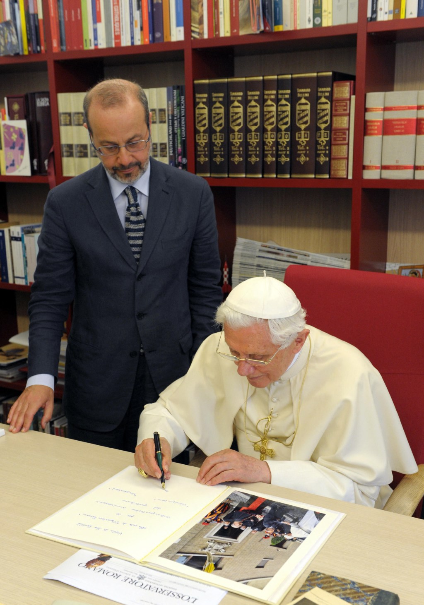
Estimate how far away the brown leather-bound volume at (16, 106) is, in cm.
298.2
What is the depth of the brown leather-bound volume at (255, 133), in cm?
245.9
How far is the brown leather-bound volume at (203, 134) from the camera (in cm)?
256.1
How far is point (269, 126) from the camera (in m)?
2.430
